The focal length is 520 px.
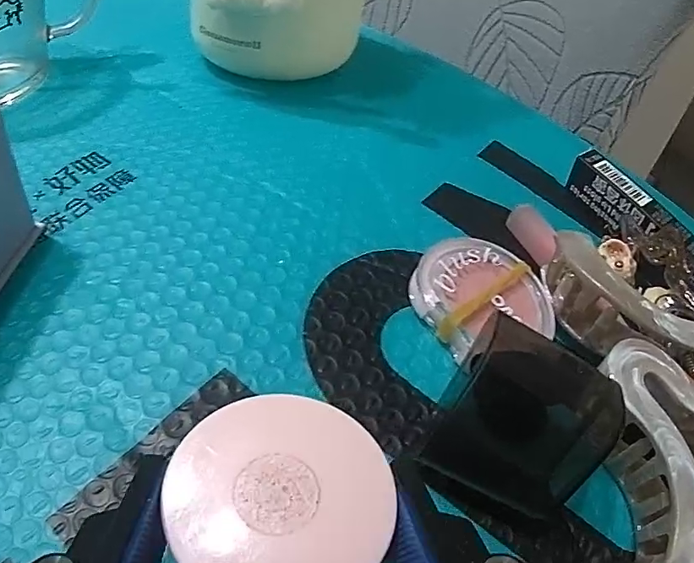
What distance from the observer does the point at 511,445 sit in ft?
0.415

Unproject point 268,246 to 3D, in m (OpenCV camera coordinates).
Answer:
(-0.029, -0.013, 0.190)

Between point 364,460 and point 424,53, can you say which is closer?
point 364,460

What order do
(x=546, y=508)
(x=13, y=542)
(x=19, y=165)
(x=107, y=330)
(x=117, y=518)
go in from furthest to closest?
(x=19, y=165) → (x=107, y=330) → (x=546, y=508) → (x=13, y=542) → (x=117, y=518)

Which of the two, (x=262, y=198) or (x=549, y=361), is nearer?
(x=549, y=361)

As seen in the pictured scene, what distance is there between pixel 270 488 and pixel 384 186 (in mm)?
157

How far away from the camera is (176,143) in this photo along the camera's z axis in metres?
0.223

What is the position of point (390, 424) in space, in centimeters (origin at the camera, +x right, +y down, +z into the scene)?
(1.4, 4.3, 15.3)

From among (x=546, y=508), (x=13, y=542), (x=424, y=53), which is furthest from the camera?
(x=424, y=53)

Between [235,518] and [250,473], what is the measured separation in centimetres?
1.0

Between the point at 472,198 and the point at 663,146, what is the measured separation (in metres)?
1.444

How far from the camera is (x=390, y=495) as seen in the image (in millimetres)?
101

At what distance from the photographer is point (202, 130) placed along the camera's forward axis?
0.233 meters

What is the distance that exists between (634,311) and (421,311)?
0.075 metres

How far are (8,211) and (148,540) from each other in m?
0.130

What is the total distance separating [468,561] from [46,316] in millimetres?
148

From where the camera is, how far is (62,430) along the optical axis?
129 mm

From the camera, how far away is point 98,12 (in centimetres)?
32.3

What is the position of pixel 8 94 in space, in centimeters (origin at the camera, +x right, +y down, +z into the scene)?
(-17.9, -10.9, 22.6)

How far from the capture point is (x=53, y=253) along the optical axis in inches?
6.70

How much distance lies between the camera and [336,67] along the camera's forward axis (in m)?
0.279

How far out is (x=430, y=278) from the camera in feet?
0.588
